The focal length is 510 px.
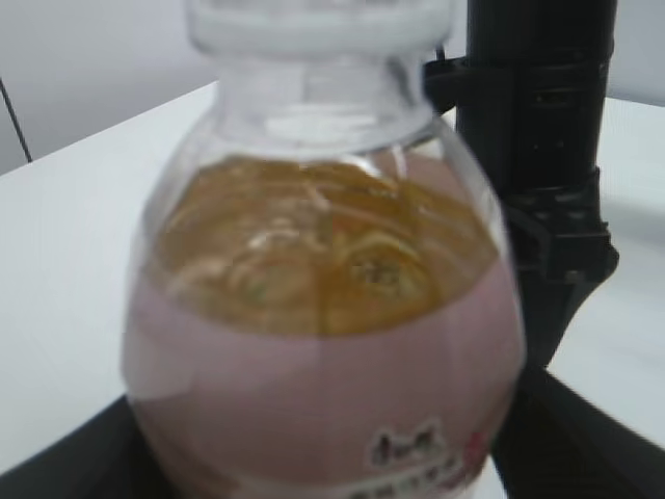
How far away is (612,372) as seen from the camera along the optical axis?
0.252m

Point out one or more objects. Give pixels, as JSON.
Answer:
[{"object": "bottle", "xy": [323, 344]}]

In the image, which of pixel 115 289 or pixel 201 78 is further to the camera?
pixel 201 78

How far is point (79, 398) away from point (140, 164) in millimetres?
222

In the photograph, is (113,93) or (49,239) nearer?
(49,239)

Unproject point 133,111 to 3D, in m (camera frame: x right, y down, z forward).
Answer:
(-0.227, -0.138, 0.588)

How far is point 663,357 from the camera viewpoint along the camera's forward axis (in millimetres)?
258

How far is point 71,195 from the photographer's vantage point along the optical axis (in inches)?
14.43

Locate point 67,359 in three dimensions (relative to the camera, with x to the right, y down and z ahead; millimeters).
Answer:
(-127, 61, 247)

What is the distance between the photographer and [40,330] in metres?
0.262

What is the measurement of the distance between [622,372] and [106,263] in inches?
11.21

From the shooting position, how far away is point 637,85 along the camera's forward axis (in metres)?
0.558

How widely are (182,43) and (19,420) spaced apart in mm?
503

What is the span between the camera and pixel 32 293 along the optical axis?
0.284m

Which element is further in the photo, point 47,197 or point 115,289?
point 47,197

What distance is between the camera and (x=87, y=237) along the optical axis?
326 millimetres

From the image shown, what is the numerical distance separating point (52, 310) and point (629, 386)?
292 millimetres

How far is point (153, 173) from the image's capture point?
0.395 meters
